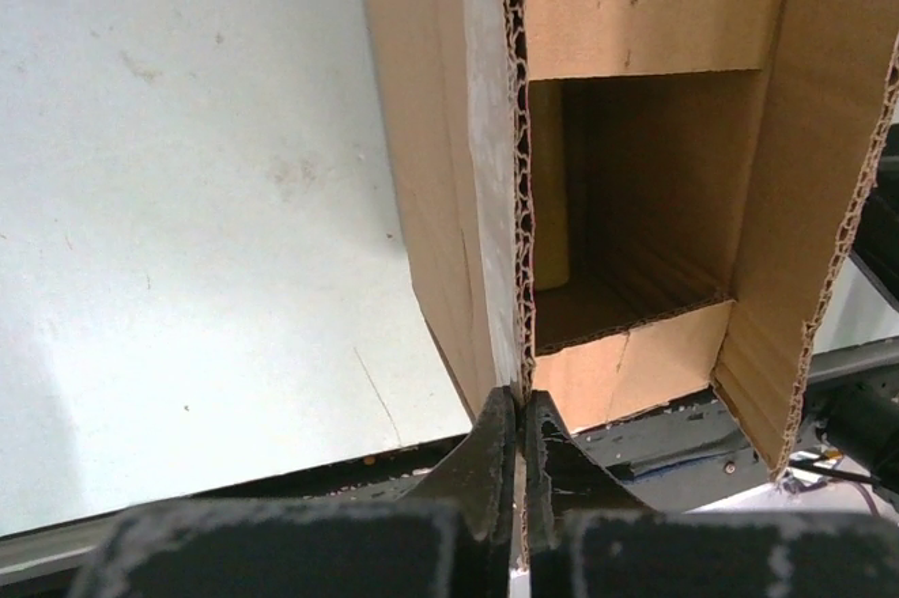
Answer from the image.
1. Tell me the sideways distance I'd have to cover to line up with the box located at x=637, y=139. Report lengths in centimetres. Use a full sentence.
To line the gripper up with the box located at x=637, y=139, it needs to move 4.9cm right.
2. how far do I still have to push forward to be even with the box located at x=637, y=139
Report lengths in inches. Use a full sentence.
The fingertips would come level with the box located at x=637, y=139 after a forward move of 5.7in.
